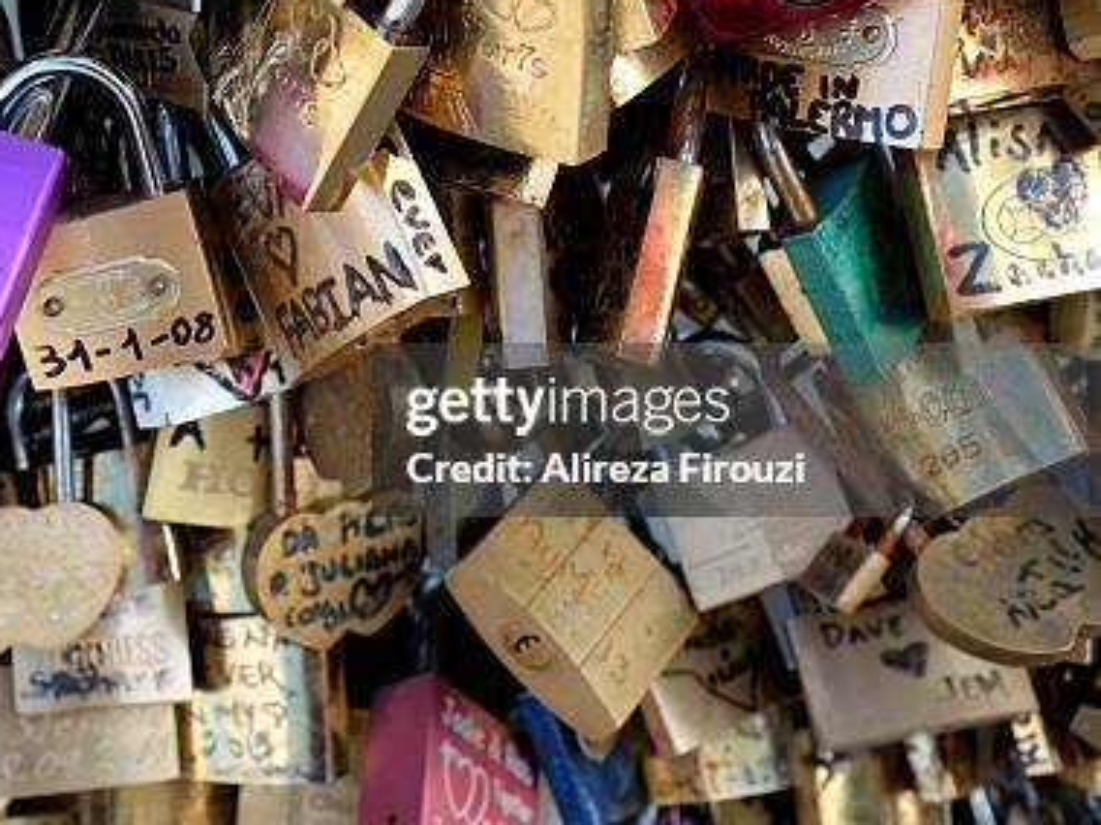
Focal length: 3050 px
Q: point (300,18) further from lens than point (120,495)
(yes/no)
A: no
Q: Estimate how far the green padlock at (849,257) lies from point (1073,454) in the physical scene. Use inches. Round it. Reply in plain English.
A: 2 inches or so.
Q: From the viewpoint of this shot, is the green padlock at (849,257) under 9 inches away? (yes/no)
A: no
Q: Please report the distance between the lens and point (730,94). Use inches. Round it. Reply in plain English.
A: 22 inches from the camera.
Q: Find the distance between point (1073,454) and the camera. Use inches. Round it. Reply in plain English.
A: It's roughly 23 inches from the lens.
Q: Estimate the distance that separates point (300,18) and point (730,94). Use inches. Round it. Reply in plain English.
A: They're about 4 inches apart.
